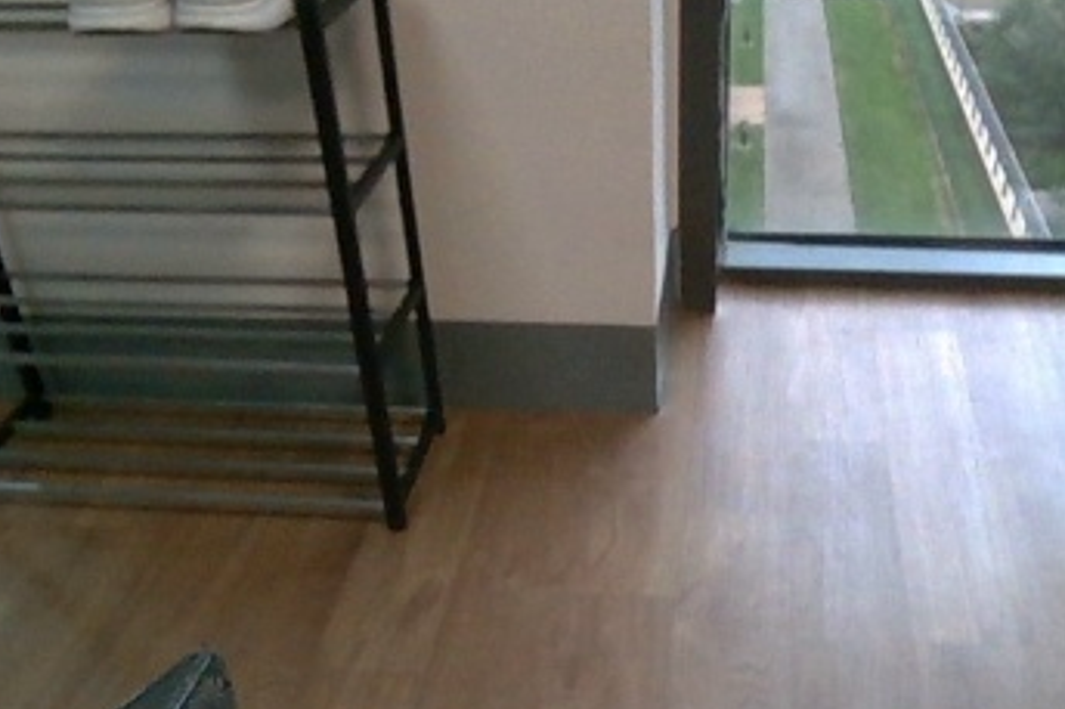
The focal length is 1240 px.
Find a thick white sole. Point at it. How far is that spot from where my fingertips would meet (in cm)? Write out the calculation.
Where the fingertips would meet: at (741, 697), depth ≈ 10.0 cm
Thick white sole: at (103, 1), depth ≈ 95.2 cm
Forward = object depth - fingertip depth = 95.2 - 10.0 = 85.2 cm
Right of the fingertips ≈ -42.8 cm
Down from the fingertips ≈ -34.8 cm
Total distance = √(forward² + right² + down²) = √(85.2² + (-42.8)² + (-34.8)²) = 101.5 cm
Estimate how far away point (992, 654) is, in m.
1.079
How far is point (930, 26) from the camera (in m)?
1.473
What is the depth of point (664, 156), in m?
1.364
